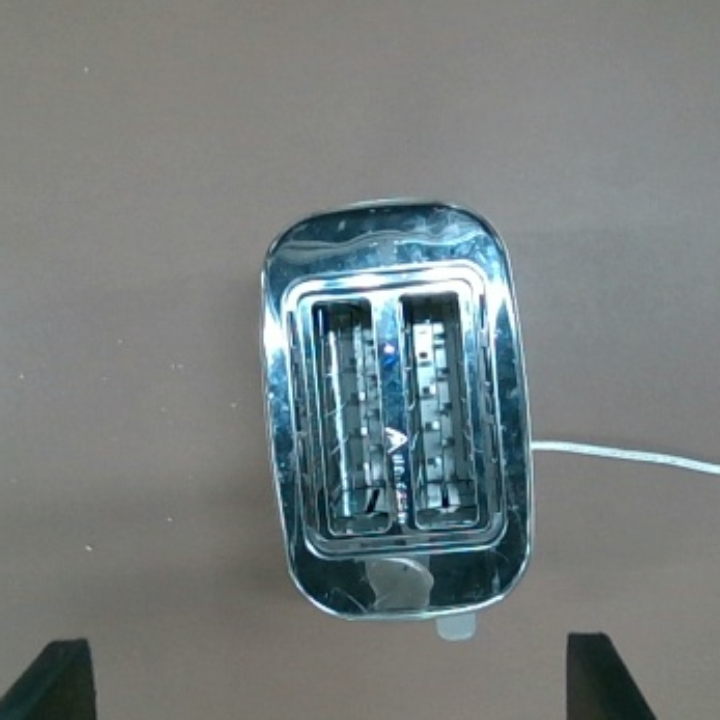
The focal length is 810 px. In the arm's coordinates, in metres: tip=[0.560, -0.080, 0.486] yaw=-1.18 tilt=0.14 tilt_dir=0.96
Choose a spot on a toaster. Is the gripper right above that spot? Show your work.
Toaster: pixel (397, 418)
Spot straight below the gripper: (403, 461)
Error right in the picture: about -0.003 m
Error up in the picture: about 0.025 m
Picture right, in the arm's axes = (cos(yaw), sin(yaw)) = (cos(-1.18), sin(-1.18)) = (0.381, -0.925)
Picture up, in the arm's axes = (-sin(yaw), cos(yaw)) = (0.925, 0.381)
Move = error right * picture right + error up * picture up = -0.003 * (0.381, -0.925) + 0.025 * (0.925, 0.381) = (0.022, 0.012) m
New position = tip + move = (0.560, -0.080) + (0.022, 0.012) = (0.582, -0.068) m
Length of the move = sqrt(0.022^2 + 0.012^2) = 0.025 m
Lined up (within 0.02 m)? 0.025 >= 0.02, so no
